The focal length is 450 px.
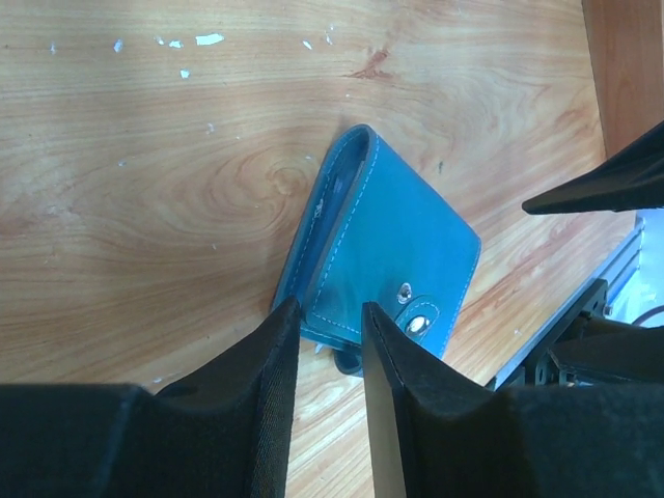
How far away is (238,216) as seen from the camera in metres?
0.143

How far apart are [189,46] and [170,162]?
0.033 metres

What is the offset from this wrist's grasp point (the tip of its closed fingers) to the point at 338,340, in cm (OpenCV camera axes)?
(0.3, 1.3, 1.2)

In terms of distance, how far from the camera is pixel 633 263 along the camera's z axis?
613 mm

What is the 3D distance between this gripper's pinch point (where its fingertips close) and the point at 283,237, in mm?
31

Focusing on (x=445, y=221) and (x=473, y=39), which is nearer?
(x=445, y=221)

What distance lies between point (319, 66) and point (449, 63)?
0.090 meters

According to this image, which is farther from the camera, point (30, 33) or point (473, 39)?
point (473, 39)

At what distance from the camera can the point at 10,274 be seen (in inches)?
4.00

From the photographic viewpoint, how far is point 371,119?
0.183 metres

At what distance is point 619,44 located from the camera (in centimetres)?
34.2

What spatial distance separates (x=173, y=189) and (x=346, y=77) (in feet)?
0.265

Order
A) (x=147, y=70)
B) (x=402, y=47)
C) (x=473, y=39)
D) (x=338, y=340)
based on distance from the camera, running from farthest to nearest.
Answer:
(x=473, y=39) → (x=402, y=47) → (x=338, y=340) → (x=147, y=70)

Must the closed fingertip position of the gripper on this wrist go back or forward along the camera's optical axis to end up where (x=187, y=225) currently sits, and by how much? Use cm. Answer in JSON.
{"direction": "back", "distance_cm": 1.8}

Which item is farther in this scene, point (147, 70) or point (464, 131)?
point (464, 131)

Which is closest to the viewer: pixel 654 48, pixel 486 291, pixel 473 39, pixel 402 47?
pixel 402 47

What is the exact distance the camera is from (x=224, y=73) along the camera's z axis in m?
0.133

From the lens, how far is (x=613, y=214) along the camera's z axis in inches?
19.28

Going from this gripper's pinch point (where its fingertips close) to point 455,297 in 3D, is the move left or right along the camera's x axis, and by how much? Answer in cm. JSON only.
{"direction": "right", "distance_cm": 5.9}

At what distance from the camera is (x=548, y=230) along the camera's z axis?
348 millimetres

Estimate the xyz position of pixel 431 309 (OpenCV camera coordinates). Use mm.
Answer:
(44, 27, 197)

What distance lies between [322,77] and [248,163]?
0.044 meters

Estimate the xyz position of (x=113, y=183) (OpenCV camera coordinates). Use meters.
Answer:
(-0.056, -0.017, 0.115)

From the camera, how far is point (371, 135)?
15.5 cm

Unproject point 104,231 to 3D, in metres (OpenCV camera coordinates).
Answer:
(-0.059, -0.004, 0.115)

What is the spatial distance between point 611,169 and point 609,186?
0.017 m

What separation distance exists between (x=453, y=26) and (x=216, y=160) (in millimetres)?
147
